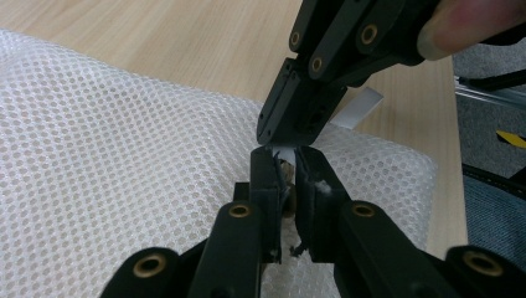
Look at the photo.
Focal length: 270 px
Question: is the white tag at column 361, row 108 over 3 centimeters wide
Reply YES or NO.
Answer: NO

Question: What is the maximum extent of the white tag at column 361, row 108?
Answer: Around 2.5 centimeters, longest side.

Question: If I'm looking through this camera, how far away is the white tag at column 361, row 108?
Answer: It's roughly 13.2 centimeters from the lens.

